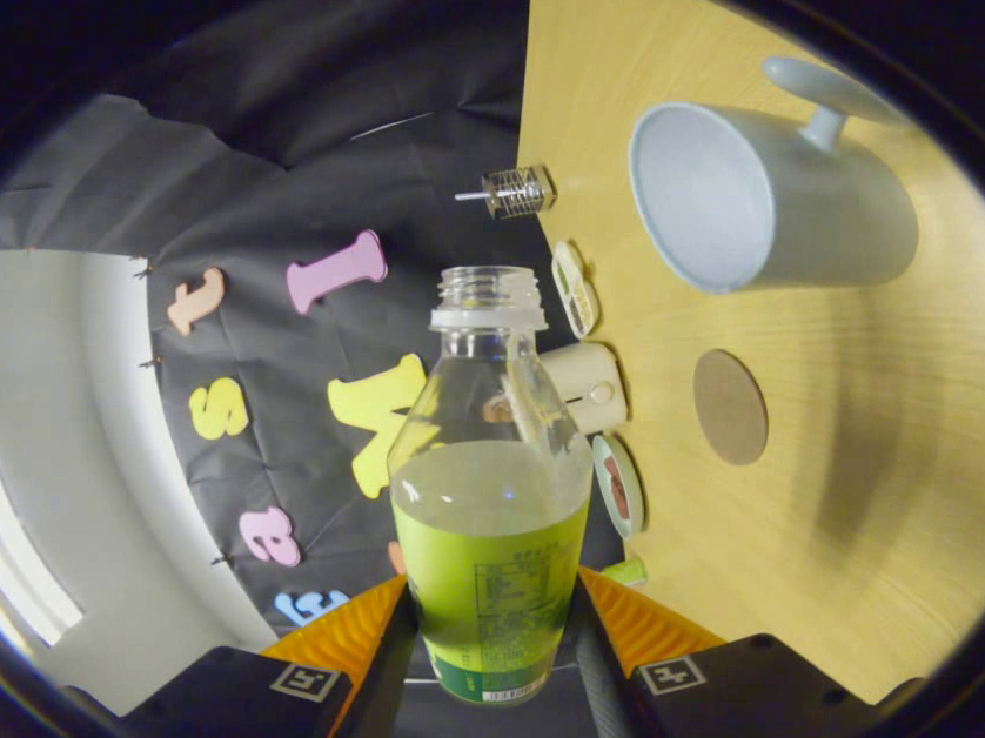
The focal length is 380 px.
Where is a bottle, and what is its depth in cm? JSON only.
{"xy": [490, 456], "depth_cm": 9.6}
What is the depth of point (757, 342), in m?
0.215
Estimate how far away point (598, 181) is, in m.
0.360
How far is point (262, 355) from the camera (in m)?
0.842
